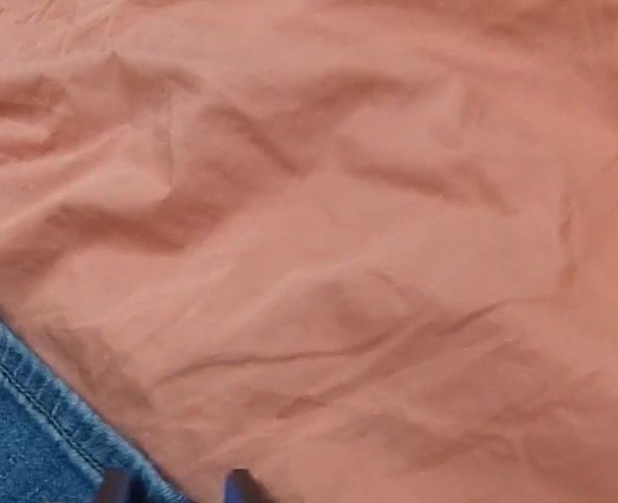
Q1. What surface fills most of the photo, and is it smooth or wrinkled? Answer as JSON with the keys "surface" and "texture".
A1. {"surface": "orange-pink cloth", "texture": "wrinkled"}

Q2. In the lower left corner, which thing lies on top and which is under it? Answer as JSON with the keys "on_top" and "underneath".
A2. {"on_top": "blue denim", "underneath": "orange-pink cloth"}

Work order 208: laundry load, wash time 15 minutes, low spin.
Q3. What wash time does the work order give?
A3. The work order gives a wash time of 15 minutes.

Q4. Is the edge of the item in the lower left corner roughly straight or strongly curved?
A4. Its edge is roughly straight and runs at a slant.

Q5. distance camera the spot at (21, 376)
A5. Approx. 7 inches.

